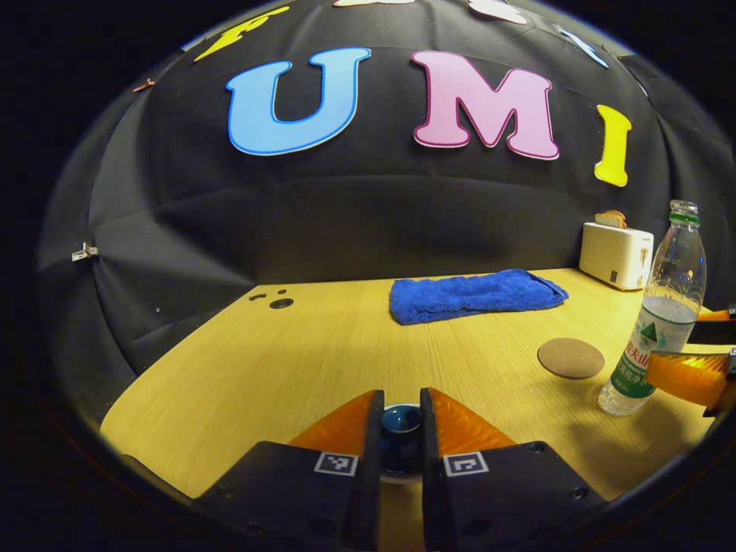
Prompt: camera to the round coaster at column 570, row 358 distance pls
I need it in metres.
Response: Around 0.207 m

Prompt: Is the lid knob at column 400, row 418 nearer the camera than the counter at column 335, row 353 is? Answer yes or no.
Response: Yes

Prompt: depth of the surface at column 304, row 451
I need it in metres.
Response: Around 0.067 m

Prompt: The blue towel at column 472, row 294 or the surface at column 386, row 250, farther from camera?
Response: The surface at column 386, row 250

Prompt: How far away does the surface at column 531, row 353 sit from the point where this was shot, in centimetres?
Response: Around 24.4 cm

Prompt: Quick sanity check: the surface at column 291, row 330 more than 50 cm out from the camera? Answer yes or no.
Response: No

